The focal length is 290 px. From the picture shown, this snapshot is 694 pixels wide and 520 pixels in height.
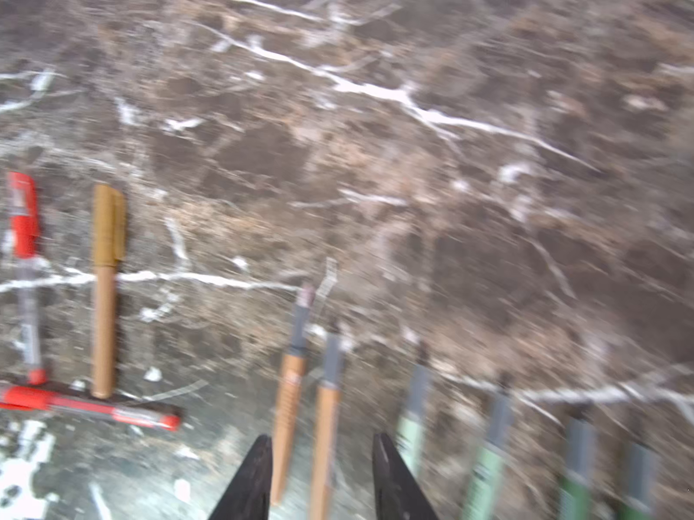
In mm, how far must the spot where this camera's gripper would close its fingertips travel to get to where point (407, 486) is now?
30

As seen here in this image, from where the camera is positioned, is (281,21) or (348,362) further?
(281,21)

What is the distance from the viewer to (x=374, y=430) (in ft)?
0.61

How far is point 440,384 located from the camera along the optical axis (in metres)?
0.19

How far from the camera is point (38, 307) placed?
0.19 m

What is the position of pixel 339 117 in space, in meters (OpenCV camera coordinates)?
(-0.007, -0.103, 0.227)

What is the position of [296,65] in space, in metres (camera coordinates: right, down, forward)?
(-0.042, -0.148, 0.235)

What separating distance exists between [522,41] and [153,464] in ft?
1.29

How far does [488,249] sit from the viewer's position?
0.693ft

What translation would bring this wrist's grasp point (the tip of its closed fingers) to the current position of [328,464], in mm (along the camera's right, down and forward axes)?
(-7, 62, 78)

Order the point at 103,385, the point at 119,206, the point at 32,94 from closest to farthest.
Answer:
the point at 103,385, the point at 119,206, the point at 32,94

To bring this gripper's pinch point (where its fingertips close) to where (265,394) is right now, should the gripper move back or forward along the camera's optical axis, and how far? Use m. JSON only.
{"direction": "forward", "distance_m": 0.091}

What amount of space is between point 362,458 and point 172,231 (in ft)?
0.63

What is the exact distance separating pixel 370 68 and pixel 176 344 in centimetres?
24.3

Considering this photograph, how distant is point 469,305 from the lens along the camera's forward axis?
0.20 meters

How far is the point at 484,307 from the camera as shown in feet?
0.67

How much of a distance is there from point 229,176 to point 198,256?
6.1 cm

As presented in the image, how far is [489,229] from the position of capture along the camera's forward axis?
214 millimetres

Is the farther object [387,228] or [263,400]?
[387,228]

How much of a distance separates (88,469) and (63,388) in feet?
0.17

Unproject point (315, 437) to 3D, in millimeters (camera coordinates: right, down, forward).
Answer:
(-19, 100, 175)

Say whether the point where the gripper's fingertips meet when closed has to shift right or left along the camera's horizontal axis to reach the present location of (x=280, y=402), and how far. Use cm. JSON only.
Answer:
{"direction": "left", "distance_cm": 3.7}

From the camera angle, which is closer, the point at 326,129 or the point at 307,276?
the point at 307,276

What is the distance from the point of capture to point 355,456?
18.1 centimetres

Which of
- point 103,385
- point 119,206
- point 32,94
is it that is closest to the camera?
point 103,385

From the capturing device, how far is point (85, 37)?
234mm

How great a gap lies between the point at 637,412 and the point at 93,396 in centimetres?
34.6
